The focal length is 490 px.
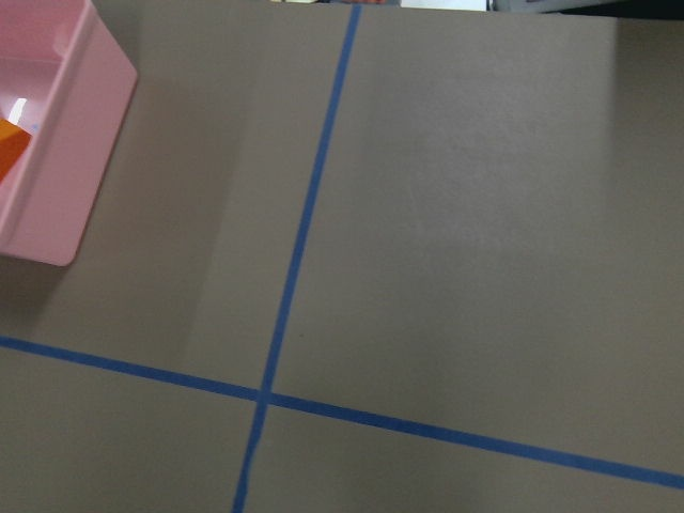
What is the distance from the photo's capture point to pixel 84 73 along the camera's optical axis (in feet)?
1.460

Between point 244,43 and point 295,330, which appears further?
point 244,43

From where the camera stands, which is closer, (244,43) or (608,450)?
(608,450)

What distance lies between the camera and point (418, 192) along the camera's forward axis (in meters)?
0.449

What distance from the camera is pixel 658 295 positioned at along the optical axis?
397mm

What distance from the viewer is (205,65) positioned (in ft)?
1.700

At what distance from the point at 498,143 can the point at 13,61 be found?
1.771ft

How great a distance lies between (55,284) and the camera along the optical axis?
18.84 inches

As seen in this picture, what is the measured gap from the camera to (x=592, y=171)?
0.430 m

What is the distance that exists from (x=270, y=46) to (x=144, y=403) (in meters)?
0.370

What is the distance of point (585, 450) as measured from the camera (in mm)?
377

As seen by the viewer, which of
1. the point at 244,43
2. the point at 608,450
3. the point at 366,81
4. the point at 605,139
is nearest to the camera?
the point at 608,450

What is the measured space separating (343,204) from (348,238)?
0.033 m

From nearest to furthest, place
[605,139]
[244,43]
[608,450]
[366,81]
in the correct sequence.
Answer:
[608,450], [605,139], [366,81], [244,43]

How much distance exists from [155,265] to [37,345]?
13.4 centimetres

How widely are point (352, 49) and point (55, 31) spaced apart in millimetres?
299

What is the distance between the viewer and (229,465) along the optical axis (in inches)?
16.23

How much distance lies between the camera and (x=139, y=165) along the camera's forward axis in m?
0.499

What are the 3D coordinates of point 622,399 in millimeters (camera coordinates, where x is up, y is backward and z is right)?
(-112, -383, 217)

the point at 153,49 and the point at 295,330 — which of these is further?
the point at 153,49

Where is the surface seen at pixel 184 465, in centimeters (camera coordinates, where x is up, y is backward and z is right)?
(-17.8, -41.8, -13.4)

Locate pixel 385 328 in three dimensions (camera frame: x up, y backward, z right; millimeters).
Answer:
(-63, -422, 36)

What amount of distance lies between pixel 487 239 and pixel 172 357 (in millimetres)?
298
